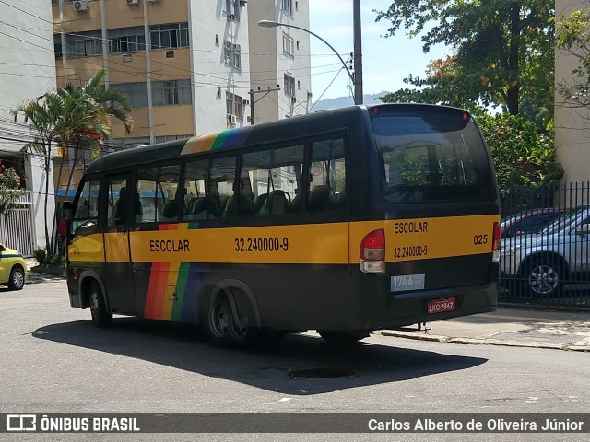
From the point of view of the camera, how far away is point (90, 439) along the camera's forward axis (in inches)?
239

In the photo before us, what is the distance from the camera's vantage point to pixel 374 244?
26.7 feet

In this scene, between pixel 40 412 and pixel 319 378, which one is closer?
pixel 40 412

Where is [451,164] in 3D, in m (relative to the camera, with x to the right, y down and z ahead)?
(1.83, -0.66, 8.98)

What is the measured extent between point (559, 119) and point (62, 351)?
1670 cm

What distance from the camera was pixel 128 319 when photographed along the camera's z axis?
14.2 metres

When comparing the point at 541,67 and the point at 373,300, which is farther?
the point at 541,67

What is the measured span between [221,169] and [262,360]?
2.54m

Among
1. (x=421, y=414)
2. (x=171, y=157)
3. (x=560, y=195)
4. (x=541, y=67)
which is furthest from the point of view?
(x=541, y=67)

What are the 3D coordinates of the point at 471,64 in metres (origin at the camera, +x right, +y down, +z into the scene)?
(7.02, -6.22, 30.55)

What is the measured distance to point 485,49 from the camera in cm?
3067

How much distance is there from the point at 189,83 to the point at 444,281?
111 ft

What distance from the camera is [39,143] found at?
27.9 meters

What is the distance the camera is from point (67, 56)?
141ft

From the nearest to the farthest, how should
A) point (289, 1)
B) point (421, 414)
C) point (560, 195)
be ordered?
point (421, 414)
point (560, 195)
point (289, 1)

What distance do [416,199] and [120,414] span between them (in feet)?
12.8

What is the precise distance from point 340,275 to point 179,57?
113 ft

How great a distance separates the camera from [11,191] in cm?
2716

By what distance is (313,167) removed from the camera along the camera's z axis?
8766mm

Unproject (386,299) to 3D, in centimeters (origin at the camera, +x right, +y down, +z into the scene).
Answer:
(99, 85, 827)

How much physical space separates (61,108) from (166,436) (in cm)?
2313

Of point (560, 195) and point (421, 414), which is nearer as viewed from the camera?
point (421, 414)

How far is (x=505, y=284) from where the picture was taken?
14.1 meters
